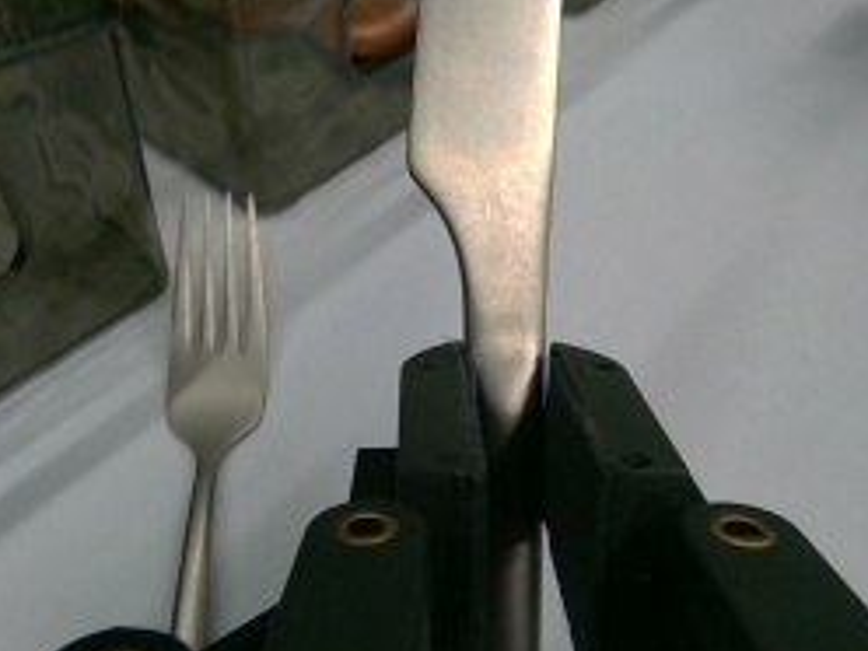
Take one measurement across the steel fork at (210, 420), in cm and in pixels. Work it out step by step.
Actual size ≈ 2.2 cm
Endpoints: (169, 420), (260, 420)
Apparent size = 260 - 169 = 91 px
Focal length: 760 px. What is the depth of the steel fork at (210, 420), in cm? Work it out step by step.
Distance from the camera = focal length * actual size / apparent size = 760 * 2.2 / 91 = 18.4 cm
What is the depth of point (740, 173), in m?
0.26
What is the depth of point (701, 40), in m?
0.32
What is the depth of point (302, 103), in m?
0.21
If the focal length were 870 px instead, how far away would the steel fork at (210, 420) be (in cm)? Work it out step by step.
Distance from the camera = focal length * actual size / apparent size = 870 * 2.2 / 91 = 21.0 cm
